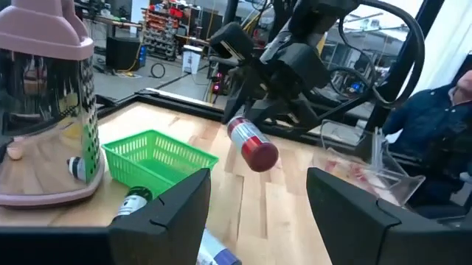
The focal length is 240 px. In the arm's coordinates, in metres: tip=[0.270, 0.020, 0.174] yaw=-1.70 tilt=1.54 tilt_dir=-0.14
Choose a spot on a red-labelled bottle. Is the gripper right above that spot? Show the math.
Red-labelled bottle: pixel (259, 151)
Where the gripper would land: below the picture
Gap right in the picture ≈ 0.023 m
Gap up in the picture ≈ 0.128 m
Picture right, in the arm's axes = (cos(yaw), sin(yaw)) = (cos(-1.70), sin(-1.70)) = (-0.129, -0.992)
Picture up, in the arm's axes = (-sin(yaw), cos(yaw)) = (0.992, -0.129)
Move = gap right × picture right + gap up × picture up = 0.023 × (-0.129, -0.992) + 0.128 × (0.992, -0.129) = (0.124, -0.039) m
Goal = tip + move = (0.270, 0.020) + (0.124, -0.039) = (0.394, -0.019) m
Distance to move = √(0.124² + (-0.039)²) = 0.130 m
Lined up (within 0.02 m)? 0.130 ≥ 0.02, so no
